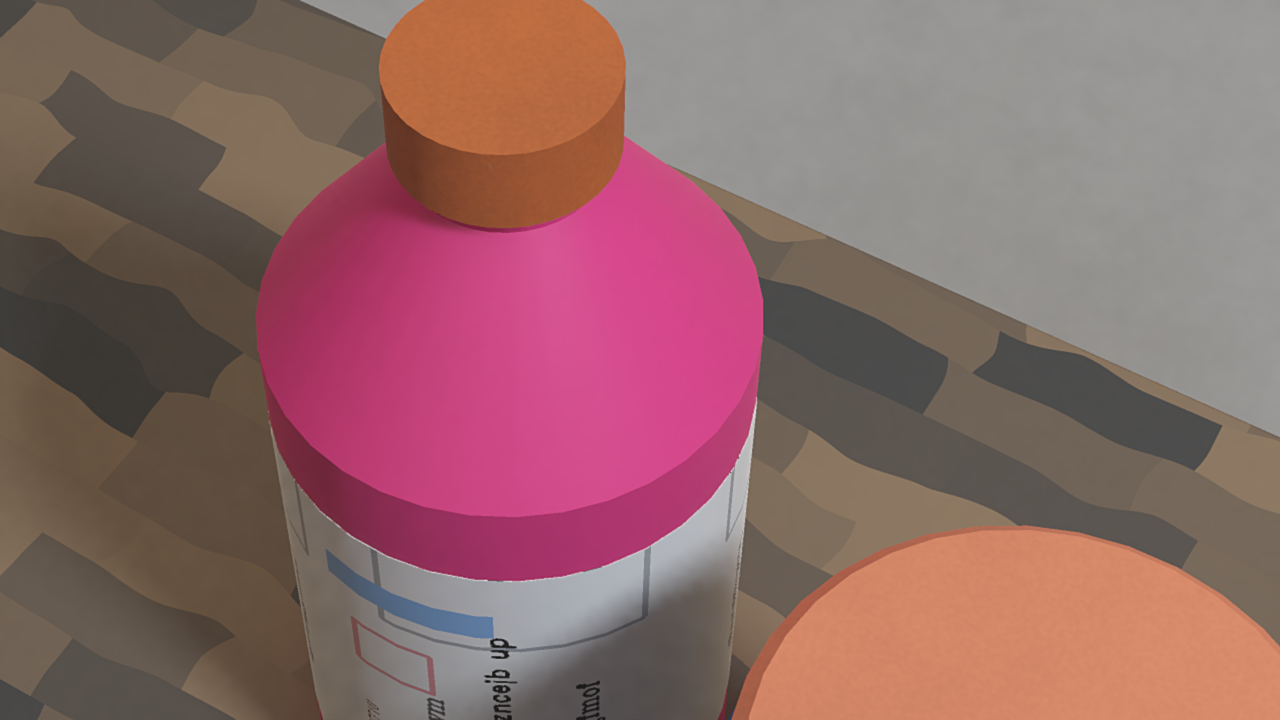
How far does the camera sit from the bottle at (512, 392)? I need it in millimetres. A rough figure will do. Return JSON. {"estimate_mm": 297}
What distance separates point (580, 103) from the camera? I need it in millimetres. A rough figure will do. Return JSON. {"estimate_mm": 282}
Judging from the image, how far is point (609, 674) from the bottle at (512, 392)? I need it in millimetres. A rough figure will do. Return JSON. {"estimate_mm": 60}
For my depth test, please say which of point (270, 513) and point (957, 658) is the farther object. Return JSON. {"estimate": "point (270, 513)"}
Tell me the distance between the camera and point (402, 131). I need it in millimetres. A rough figure will do. Return JSON. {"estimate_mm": 282}
What is the Euclidean distance between point (669, 530) and point (957, 658)? I need it in millimetres. A rough figure will do. Return JSON. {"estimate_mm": 57}
Tell me the distance between point (310, 614) and point (270, 513). I need it in millimetres. A rough figure will do. Return JSON. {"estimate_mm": 77}
distance camera point (669, 530)
I need it in millimetres. A rough figure will do. Return JSON. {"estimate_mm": 318}
